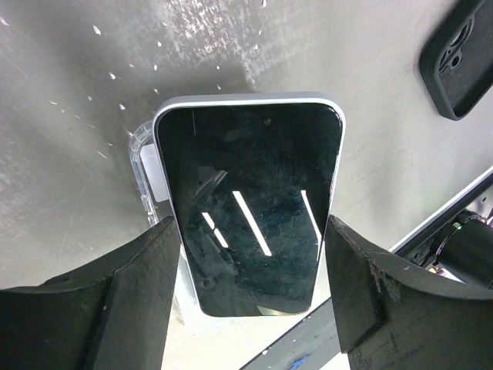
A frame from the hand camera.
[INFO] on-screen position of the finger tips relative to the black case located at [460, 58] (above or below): below
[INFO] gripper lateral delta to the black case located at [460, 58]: right: 13.6 cm
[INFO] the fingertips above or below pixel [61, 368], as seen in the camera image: above
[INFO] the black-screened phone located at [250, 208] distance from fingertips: 2.0 cm
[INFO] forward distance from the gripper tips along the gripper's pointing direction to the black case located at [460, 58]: 11.0 cm
